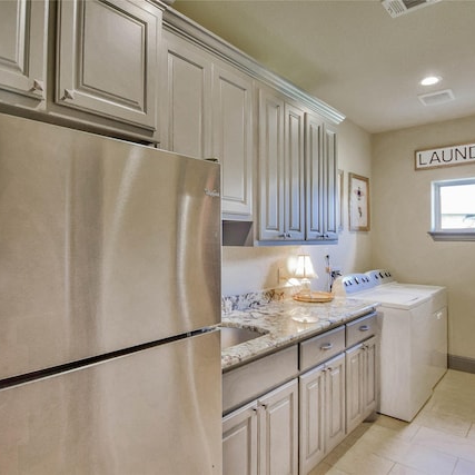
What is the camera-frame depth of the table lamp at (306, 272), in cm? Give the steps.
Edges: (307, 254), (301, 296)
True span across the view ~ 33.4 cm
Span in the image = sqrt((307 - 301)**2 + (296 - 254)**2) = 42 px
Focal length ~ 360 px
Distance from the camera = focal length * true span / span in the image = 360 * 33.4 / 42 = 286.3 cm
